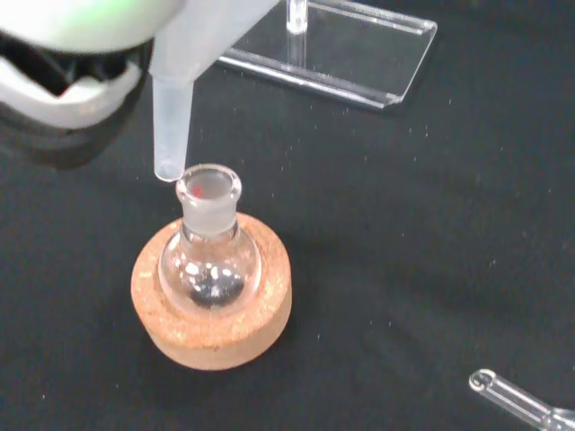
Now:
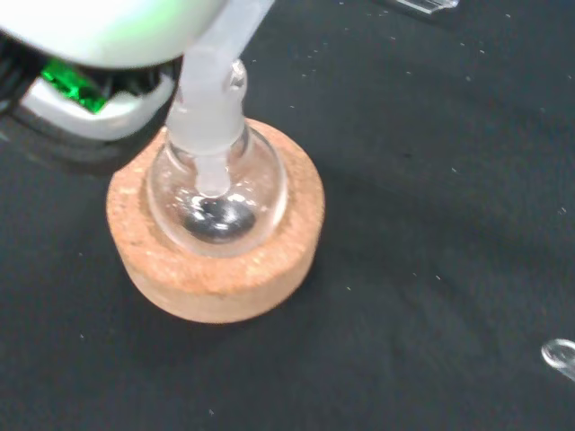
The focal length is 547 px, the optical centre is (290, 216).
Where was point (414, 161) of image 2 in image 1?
[371, 230]
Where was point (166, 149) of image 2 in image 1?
[170, 243]
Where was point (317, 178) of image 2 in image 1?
[285, 254]
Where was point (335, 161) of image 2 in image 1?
[308, 235]
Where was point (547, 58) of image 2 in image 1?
[483, 136]
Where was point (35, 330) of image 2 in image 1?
[82, 383]
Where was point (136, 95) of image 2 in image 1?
moved
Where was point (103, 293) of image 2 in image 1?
[131, 352]
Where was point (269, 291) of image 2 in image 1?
[252, 343]
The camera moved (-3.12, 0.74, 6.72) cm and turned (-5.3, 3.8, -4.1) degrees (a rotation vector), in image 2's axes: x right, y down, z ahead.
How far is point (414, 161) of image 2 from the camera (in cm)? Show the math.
Match in image 1: (371, 230)
Lens distortion: small
With the camera's turn undone = (371, 230) rotated by (5.3, -3.8, 4.1) degrees = (335, 184)
Parallax in x = 335 - 414 = -79 px
Pixels from centre = 335 - 290 = 45 px
Depth = (focal length × move right - pixels from centre × move ahead) / parallax = (547 × (-3.12) - 45 × 6.72) / (-79) = (-1706.64 - 302.4) / (-79) = -2009.04 / (-79) = 25.4 cm
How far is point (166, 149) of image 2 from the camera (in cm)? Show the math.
Match in image 1: (170, 243)
Lens distortion: small
With the camera's turn undone = (170, 243) rotated by (5.3, -3.8, 4.1) degrees = (131, 182)
Parallax in x = 131 - 166 = -35 px
Pixels from centre = 131 - 290 = -159 px
Depth = (focal length × move right - pixels from centre × move ahead) / parallax = (547 × (-3.12) - (-159) × 6.72) / (-35) = (-1706.64 - (-1068.48)) / (-35) = -638.16 / (-35) = 18.2 cm
